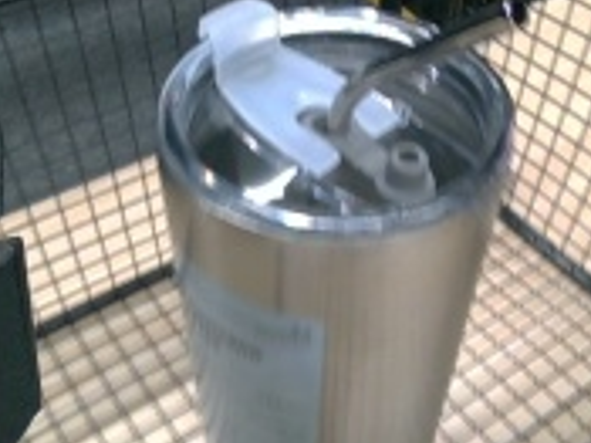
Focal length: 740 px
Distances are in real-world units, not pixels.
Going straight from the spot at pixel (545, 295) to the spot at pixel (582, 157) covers 127 mm.
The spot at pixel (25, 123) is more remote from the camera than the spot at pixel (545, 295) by 1049 mm.
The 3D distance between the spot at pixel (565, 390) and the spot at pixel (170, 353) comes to 189 mm.
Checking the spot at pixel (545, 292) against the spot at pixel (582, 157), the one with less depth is the spot at pixel (545, 292).
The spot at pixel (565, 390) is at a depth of 343 mm.
